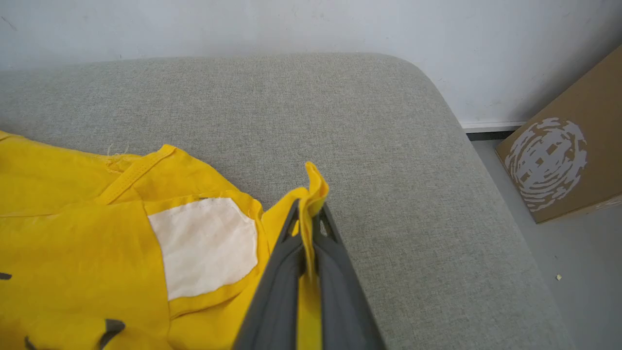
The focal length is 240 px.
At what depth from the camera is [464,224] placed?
20.1cm

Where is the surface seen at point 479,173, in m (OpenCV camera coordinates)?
(0.173, 0.000, 0.239)

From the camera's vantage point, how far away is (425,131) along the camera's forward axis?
0.254 m

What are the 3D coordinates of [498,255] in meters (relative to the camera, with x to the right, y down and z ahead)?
(0.157, 0.068, 0.192)

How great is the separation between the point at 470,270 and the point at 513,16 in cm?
45.4

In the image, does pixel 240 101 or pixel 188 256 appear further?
pixel 240 101

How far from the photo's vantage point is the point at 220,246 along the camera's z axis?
0.151 meters

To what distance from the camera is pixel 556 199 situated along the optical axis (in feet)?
1.791

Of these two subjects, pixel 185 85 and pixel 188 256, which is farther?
pixel 185 85

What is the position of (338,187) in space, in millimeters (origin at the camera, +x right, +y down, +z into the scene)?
(25, 12, 199)

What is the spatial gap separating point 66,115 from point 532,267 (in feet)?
1.414

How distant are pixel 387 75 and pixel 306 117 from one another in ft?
0.449

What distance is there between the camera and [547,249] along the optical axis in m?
0.571

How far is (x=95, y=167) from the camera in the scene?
0.171 meters

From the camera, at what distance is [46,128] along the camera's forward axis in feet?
0.668

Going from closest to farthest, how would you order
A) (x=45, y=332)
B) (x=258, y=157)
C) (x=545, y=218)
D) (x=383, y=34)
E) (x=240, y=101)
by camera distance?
1. (x=45, y=332)
2. (x=258, y=157)
3. (x=240, y=101)
4. (x=383, y=34)
5. (x=545, y=218)

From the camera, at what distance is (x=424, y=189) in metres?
0.211

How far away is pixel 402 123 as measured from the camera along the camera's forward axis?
0.831 ft

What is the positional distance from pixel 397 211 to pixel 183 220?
0.159m

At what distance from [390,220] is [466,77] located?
18.66 inches

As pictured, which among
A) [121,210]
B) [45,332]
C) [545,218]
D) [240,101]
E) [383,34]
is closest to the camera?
[45,332]

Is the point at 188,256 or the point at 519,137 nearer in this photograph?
the point at 188,256

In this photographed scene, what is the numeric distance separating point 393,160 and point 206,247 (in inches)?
6.74
